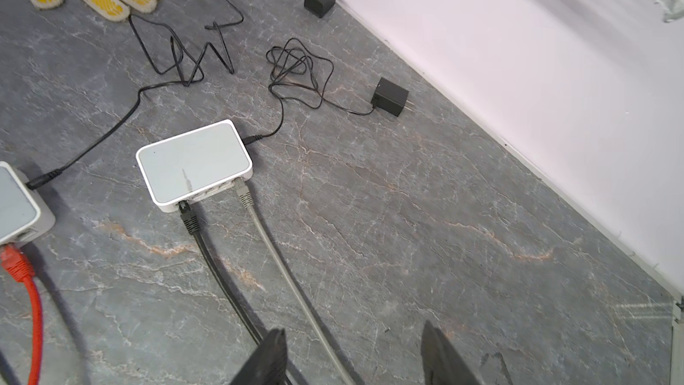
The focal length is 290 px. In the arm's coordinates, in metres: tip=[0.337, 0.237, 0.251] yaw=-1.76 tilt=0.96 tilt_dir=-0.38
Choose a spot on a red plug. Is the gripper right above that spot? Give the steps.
Red plug: at (14, 262)
Going straight down, the gripper lands at: (290, 338)
Error right in the picture ≈ -0.242 m
Error up in the picture ≈ 0.057 m
Picture right, in the arm's axes = (cos(yaw), sin(yaw)) = (cos(-1.76), sin(-1.76)) = (-0.188, -0.982)
Picture up, in the arm's axes = (-sin(yaw), cos(yaw)) = (0.982, -0.188)
Move = error right × picture right + error up × picture up = -0.242 × (-0.188, -0.982) + 0.057 × (0.982, -0.188) = (0.101, 0.227) m
New position = tip + move = (0.337, 0.237) + (0.101, 0.227) = (0.438, 0.464) m
Length of the move = √(0.101² + 0.227²) = 0.248 m
Lined up (within 0.02 m)? 0.248 ≥ 0.02, so no
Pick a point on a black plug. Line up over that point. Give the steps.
Black plug: at (187, 218)
Going straight down, the gripper lands at: (290, 338)
Error right in the picture ≈ -0.117 m
Error up in the picture ≈ 0.106 m
Picture right, in the arm's axes = (cos(yaw), sin(yaw)) = (cos(-1.76), sin(-1.76)) = (-0.188, -0.982)
Picture up, in the arm's axes = (-sin(yaw), cos(yaw)) = (0.982, -0.188)
Move = error right × picture right + error up × picture up = -0.117 × (-0.188, -0.982) + 0.106 × (0.982, -0.188) = (0.126, 0.095) m
New position = tip + move = (0.337, 0.237) + (0.126, 0.095) = (0.463, 0.332) m
Length of the move = √(0.126² + 0.095²) = 0.158 m
Already lined up (within 0.02 m)? 0.158 ≥ 0.02, so no
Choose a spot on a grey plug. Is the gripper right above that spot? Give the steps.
Grey plug: at (245, 195)
Going straight down, the gripper lands at: (290, 338)
Error right in the picture ≈ -0.065 m
Error up in the picture ≈ 0.137 m
Picture right, in the arm's axes = (cos(yaw), sin(yaw)) = (cos(-1.76), sin(-1.76)) = (-0.188, -0.982)
Picture up, in the arm's axes = (-sin(yaw), cos(yaw)) = (0.982, -0.188)
Move = error right × picture right + error up × picture up = -0.065 × (-0.188, -0.982) + 0.137 × (0.982, -0.188) = (0.147, 0.038) m
New position = tip + move = (0.337, 0.237) + (0.147, 0.038) = (0.484, 0.275) m
Length of the move = √(0.147² + 0.038²) = 0.152 m
Lined up (within 0.02 m)? 0.152 ≥ 0.02, so no
